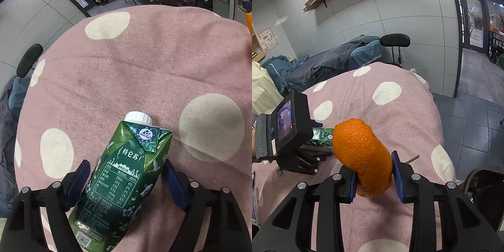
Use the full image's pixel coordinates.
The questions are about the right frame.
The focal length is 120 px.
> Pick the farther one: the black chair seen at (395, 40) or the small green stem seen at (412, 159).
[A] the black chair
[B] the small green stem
A
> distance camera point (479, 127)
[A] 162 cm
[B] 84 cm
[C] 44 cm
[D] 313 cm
B
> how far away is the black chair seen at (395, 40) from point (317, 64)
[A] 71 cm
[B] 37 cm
A
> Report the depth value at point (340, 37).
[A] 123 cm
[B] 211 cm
A
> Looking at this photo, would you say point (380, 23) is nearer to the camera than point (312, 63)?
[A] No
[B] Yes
B
